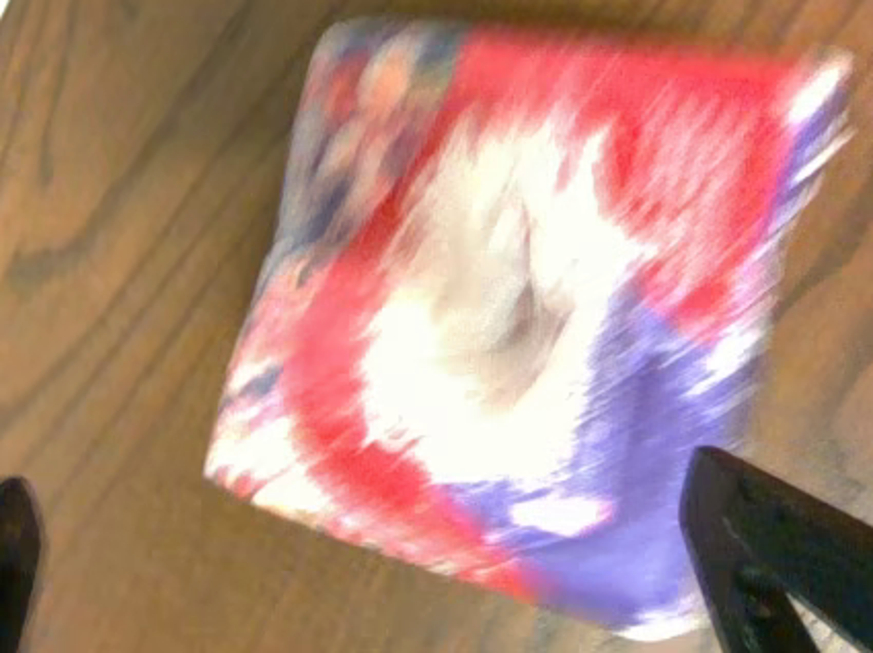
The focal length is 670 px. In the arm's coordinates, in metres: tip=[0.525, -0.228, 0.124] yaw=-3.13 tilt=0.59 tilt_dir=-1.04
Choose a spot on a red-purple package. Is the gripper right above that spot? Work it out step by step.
Red-purple package: pixel (498, 358)
Going straight down, the gripper lands at: (435, 447)
Gap right in the image ≈ 0.015 m
Gap up in the image ≈ 0.021 m
Image right, in the arm's axes = (cos(yaw), sin(yaw)) = (cos(-3.13), sin(-3.13)) = (-1.000, -0.012)
Image up, in the arm's axes = (-sin(yaw), cos(yaw)) = (0.012, -1.000)
Move = gap right × image right + gap up × image up = 0.015 × (-1.000, -0.012) + 0.021 × (0.012, -1.000) = (-0.015, -0.021) m
Target = tip + move = (0.525, -0.228) + (-0.015, -0.021) = (0.510, -0.249) m
Length of the move = √((-0.015)² + (-0.021)²) = 0.026 m
Lined up (within 0.02 m)? 0.026 ≥ 0.02, so no
